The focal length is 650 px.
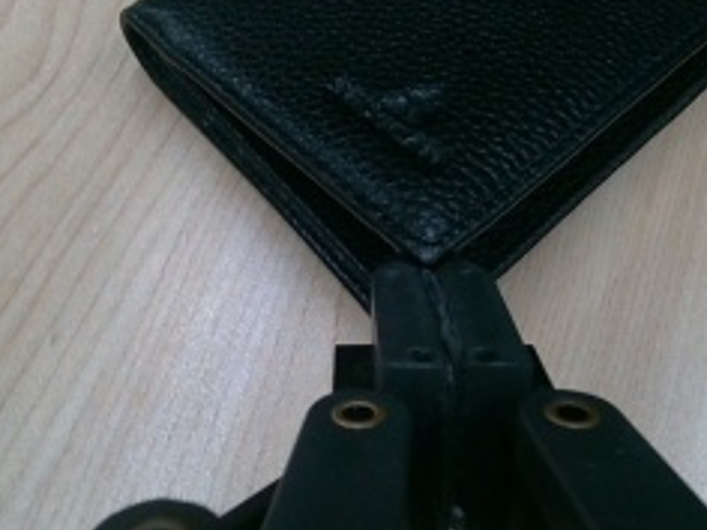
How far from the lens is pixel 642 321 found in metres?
0.140

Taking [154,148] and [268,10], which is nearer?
[268,10]

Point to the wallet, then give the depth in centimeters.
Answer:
(501, 61), 11.7 centimeters

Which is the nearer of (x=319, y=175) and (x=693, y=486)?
(x=319, y=175)

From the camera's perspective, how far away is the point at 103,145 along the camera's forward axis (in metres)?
0.146

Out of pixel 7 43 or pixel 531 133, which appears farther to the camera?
pixel 7 43

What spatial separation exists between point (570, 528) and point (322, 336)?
8.0 centimetres

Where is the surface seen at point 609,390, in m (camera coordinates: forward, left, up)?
(0.135, -0.053, -0.026)

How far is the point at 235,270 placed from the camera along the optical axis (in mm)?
138

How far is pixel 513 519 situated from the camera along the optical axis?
7.7cm

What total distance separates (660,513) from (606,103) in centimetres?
7.8

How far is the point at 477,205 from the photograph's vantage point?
9.9 centimetres

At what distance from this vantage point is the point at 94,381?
0.421 feet

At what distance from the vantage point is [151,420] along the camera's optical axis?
127 mm

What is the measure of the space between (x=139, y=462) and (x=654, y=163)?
132mm

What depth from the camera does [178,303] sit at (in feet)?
0.443

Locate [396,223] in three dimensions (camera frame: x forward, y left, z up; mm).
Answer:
(98, -7, 6)

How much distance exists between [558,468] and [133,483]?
0.289 ft
